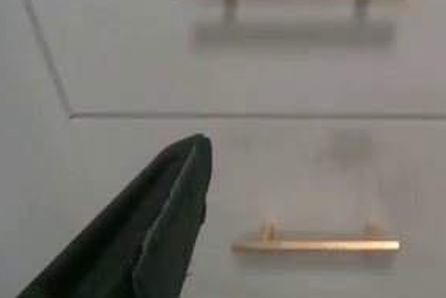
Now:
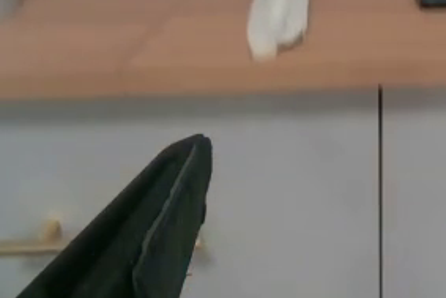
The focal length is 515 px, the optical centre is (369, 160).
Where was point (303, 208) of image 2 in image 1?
out of view
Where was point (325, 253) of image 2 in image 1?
out of view
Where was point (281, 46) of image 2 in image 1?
out of view
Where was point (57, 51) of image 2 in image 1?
out of view
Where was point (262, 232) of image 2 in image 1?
out of view
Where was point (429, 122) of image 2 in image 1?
out of view
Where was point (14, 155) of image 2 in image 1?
out of view
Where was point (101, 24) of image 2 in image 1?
out of view
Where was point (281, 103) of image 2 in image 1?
out of view
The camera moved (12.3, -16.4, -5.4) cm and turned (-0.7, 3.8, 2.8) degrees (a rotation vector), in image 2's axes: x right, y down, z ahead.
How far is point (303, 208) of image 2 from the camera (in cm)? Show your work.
In image 1: out of view, so can't triangulate
Depth: about 39.5 cm
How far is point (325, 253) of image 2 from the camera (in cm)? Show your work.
In image 1: out of view, so can't triangulate
Depth: about 42.5 cm
